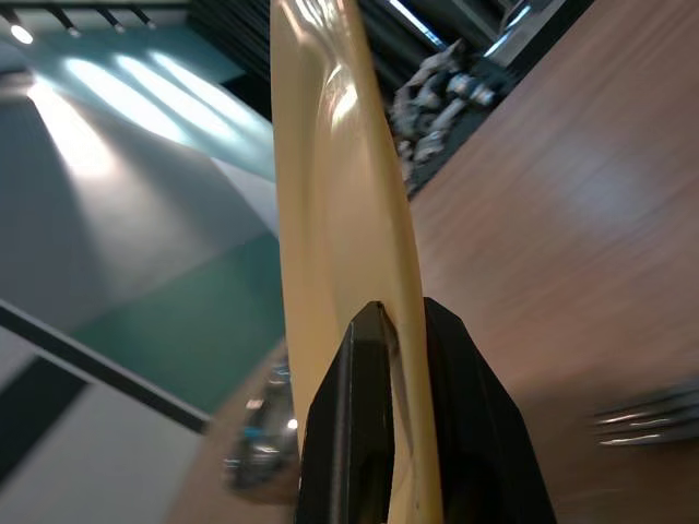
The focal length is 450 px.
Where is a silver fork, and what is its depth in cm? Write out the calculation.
Location: (647, 419)
Opposite edges: (644, 394), (651, 443)
Apparent span = sqrt((651 - 644)**2 + (443 - 394)**2) = 49 px
True span ~ 1.9 cm
Depth = focal length * true span / apparent span = 450 * 1.9 / 49 = 17.4 cm
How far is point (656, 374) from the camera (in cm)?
18.3
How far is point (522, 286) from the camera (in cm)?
30.3
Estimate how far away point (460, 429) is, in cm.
6.7
